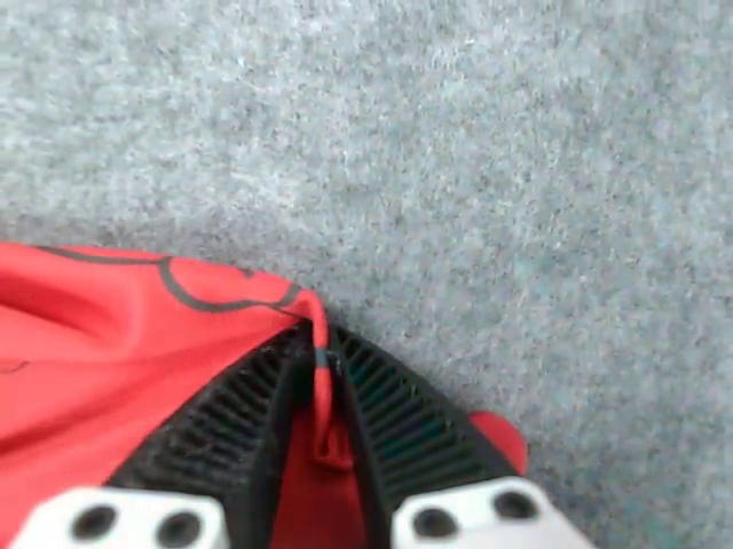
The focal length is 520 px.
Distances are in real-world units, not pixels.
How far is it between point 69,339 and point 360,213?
74 mm

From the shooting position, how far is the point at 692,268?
13.6cm

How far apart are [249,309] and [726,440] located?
5.15 inches

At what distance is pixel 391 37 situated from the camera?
12.8cm

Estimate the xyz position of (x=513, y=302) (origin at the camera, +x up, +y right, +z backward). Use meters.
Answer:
(-0.009, 0.040, -0.134)

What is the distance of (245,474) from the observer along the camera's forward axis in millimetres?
84

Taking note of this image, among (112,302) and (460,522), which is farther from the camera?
(112,302)

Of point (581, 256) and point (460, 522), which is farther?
point (581, 256)

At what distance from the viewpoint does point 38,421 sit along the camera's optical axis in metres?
0.12

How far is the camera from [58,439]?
0.12 m

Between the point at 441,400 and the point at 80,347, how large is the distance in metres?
0.08

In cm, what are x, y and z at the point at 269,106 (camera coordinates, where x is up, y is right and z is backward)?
(4.0, -2.2, -12.9)

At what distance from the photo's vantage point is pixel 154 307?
11.8 centimetres

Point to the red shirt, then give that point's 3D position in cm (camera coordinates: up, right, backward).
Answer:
[104, 332], at (-1.5, -5.8, -12.0)

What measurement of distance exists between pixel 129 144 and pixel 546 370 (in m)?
0.12

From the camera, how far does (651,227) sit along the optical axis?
136 mm

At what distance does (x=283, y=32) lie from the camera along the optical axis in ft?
0.42
